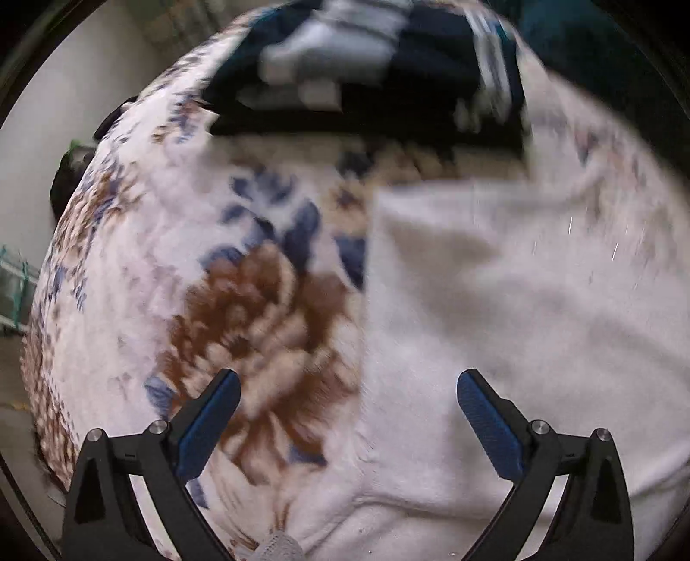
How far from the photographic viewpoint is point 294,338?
0.527 feet

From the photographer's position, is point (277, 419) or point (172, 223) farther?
point (172, 223)

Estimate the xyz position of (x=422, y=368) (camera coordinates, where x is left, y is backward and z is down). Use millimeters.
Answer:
(-44, -147, 47)

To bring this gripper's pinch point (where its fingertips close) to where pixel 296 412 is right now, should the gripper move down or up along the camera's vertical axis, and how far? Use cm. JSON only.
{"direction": "down", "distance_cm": 4.1}

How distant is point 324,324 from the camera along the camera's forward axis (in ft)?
0.53

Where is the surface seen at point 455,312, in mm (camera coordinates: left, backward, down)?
(-67, -153, 14)

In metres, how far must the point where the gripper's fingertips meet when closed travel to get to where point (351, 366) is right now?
0.03

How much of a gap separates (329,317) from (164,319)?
0.14 meters

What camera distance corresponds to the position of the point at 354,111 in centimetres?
18.0

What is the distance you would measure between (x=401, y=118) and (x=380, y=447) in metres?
0.24

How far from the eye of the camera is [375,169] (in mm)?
189

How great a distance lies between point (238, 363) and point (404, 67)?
0.785 feet

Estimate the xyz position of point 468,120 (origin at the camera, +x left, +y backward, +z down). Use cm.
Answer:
(-9.5, -16.1, -13.5)

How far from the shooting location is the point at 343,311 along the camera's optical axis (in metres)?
0.16

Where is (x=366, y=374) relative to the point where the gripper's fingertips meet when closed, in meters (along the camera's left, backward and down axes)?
(-0.011, -0.021, 0.016)

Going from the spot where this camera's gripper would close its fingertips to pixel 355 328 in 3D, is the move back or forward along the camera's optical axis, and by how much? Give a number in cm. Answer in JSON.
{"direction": "forward", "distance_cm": 2.9}

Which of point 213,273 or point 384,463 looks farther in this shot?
point 213,273

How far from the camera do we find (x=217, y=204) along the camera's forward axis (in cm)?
20.0

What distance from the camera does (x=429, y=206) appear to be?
0.17 m

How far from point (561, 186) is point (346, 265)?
0.20 metres

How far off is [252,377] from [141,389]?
11.6 cm

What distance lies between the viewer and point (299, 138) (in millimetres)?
211

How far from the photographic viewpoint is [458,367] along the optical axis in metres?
0.14

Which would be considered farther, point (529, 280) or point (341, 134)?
point (341, 134)

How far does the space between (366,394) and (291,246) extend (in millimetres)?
110
